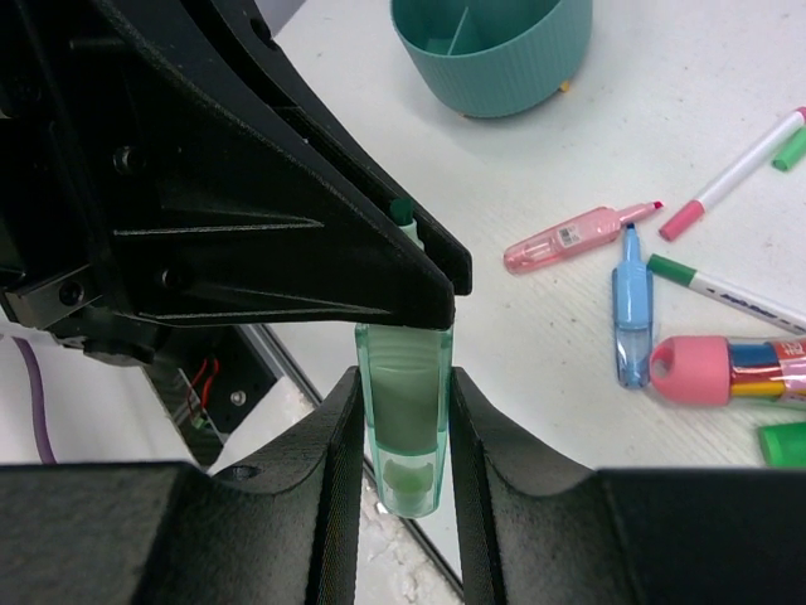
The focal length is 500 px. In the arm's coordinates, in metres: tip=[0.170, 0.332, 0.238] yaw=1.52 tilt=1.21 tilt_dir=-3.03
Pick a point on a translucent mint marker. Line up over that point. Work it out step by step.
Translucent mint marker: pixel (406, 422)
Going straight down, the gripper lands at: (408, 369)
Gap right in the image ≈ 0.004 m
Gap up in the image ≈ -0.016 m
Image right, in the arm's axes = (cos(yaw), sin(yaw)) = (cos(1.52), sin(1.52)) = (0.051, 0.999)
Image up, in the arm's axes = (-sin(yaw), cos(yaw)) = (-0.999, 0.051)
Move = gap right * image right + gap up * image up = 0.004 * (0.051, 0.999) + (-0.016) * (-0.999, 0.051) = (0.016, 0.003) m
Target = tip + move = (0.170, 0.332) + (0.016, 0.003) = (0.186, 0.335) m
Distance to move = sqrt(0.016^2 + 0.003^2) = 0.016 m
Lined up to begin with (within 0.02 m)? 0.016 < 0.02, so yes
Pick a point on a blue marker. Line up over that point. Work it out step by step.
Blue marker: pixel (630, 309)
Going straight down, the gripper lands at: (408, 369)
Gap right in the image ≈ 0.068 m
Gap up in the image ≈ 0.072 m
Image right, in the arm's axes = (cos(yaw), sin(yaw)) = (cos(1.52), sin(1.52)) = (0.051, 0.999)
Image up, in the arm's axes = (-sin(yaw), cos(yaw)) = (-0.999, 0.051)
Move = gap right * image right + gap up * image up = 0.068 * (0.051, 0.999) + 0.072 * (-0.999, 0.051) = (-0.068, 0.072) m
Target = tip + move = (0.170, 0.332) + (-0.068, 0.072) = (0.102, 0.404) m
Distance to move = sqrt((-0.068)^2 + 0.072^2) = 0.099 m
Lined up to begin with (within 0.02 m)? 0.099 >= 0.02, so no
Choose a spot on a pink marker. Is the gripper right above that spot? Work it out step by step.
Pink marker: pixel (573, 235)
Going straight down, the gripper lands at: (408, 369)
Gap right in the image ≈ 0.037 m
Gap up in the image ≈ 0.133 m
Image right, in the arm's axes = (cos(yaw), sin(yaw)) = (cos(1.52), sin(1.52)) = (0.051, 0.999)
Image up, in the arm's axes = (-sin(yaw), cos(yaw)) = (-0.999, 0.051)
Move = gap right * image right + gap up * image up = 0.037 * (0.051, 0.999) + 0.133 * (-0.999, 0.051) = (-0.131, 0.044) m
Target = tip + move = (0.170, 0.332) + (-0.131, 0.044) = (0.039, 0.376) m
Distance to move = sqrt((-0.131)^2 + 0.044^2) = 0.138 m
Lined up (within 0.02 m)? 0.138 >= 0.02, so no
